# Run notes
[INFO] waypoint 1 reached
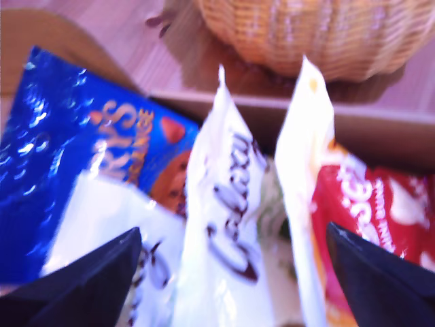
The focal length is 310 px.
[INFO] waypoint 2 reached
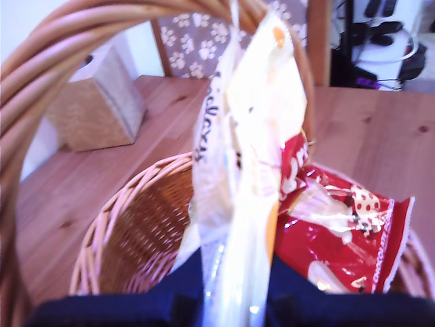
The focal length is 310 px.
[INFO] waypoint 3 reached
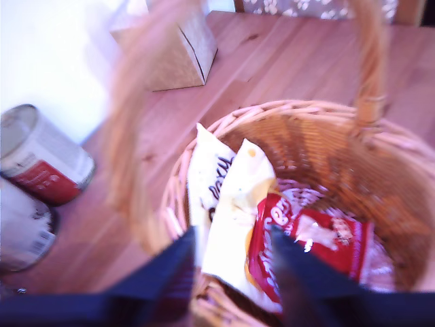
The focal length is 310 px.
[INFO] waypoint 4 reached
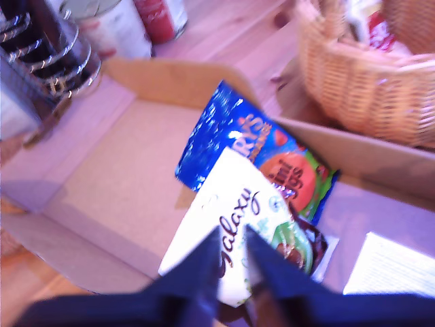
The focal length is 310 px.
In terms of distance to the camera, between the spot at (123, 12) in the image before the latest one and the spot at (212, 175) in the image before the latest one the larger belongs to the spot at (123, 12) in the image before the latest one.
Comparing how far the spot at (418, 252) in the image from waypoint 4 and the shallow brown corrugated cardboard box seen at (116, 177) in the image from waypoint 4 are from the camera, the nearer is the spot at (418, 252) in the image from waypoint 4.
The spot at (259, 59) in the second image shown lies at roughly 4.4 inches from the camera.
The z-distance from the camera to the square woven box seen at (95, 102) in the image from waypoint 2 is 17.2 inches.
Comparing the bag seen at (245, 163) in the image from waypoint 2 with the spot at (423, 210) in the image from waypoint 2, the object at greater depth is the spot at (423, 210) in the image from waypoint 2.
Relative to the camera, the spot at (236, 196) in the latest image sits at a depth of 10.4 inches.
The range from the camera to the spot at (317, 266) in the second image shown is 5.2 inches.
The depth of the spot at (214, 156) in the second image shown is 3.6 inches.
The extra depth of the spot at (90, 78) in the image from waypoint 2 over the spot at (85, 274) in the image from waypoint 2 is 8.2 inches.
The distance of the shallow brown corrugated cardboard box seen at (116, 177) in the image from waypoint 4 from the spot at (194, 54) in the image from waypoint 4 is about 10.2 inches.
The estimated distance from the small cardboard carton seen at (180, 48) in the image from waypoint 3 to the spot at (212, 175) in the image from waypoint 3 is 11.2 inches.
